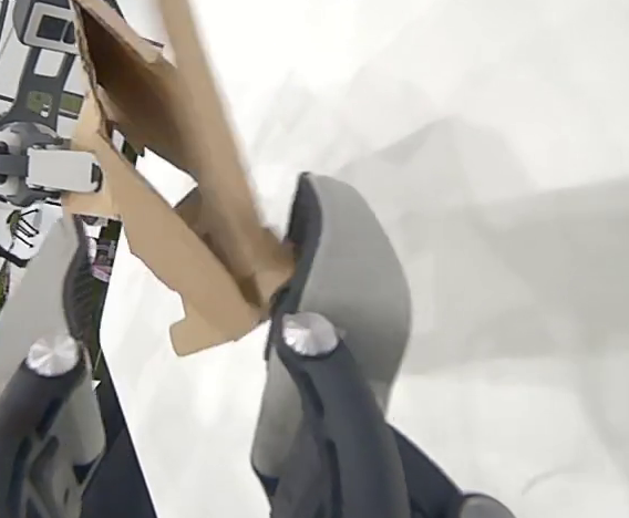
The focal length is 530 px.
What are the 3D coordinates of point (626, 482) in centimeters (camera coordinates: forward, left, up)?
(19.6, -10.2, -7.3)

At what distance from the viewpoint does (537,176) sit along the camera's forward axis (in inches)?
9.22

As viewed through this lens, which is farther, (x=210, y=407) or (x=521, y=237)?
(x=210, y=407)

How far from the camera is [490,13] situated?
0.855 ft

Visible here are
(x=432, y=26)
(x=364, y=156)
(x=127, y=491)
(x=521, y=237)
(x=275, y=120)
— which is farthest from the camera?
(x=127, y=491)

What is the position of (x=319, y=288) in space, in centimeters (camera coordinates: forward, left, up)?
(9.0, 0.0, -0.4)

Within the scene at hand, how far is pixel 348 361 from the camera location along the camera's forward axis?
8.5cm

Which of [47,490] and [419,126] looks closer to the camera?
[47,490]

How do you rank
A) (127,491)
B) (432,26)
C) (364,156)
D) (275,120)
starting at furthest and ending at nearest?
(127,491) > (275,120) > (364,156) > (432,26)

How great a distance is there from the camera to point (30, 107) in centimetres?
34.4

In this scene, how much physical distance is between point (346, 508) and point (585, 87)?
8.13 inches

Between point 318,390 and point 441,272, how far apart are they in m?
0.198

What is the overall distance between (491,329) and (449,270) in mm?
35

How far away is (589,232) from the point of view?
0.215 metres

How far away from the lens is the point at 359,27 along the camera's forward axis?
344mm

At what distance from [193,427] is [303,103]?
29.9 cm

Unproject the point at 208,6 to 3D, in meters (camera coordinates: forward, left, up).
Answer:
(0.557, 0.116, 0.284)

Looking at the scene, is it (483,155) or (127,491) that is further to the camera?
(127,491)

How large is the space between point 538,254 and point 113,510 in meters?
0.743

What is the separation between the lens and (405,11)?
1.011 feet

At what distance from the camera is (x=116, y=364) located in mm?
676

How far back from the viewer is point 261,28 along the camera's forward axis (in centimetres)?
45.4

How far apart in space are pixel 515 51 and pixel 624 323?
0.125 meters
